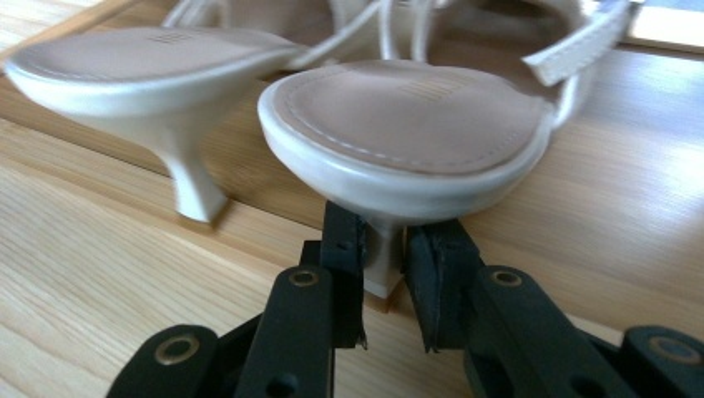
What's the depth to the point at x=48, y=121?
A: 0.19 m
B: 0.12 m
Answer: A
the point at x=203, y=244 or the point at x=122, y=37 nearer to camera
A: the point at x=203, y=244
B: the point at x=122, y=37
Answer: B
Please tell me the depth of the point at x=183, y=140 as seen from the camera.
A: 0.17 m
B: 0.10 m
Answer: B
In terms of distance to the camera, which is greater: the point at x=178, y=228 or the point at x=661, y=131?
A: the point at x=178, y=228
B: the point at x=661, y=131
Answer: B
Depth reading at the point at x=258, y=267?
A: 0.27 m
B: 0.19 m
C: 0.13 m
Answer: C
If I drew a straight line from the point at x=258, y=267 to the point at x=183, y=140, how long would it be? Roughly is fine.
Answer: 0.05 m
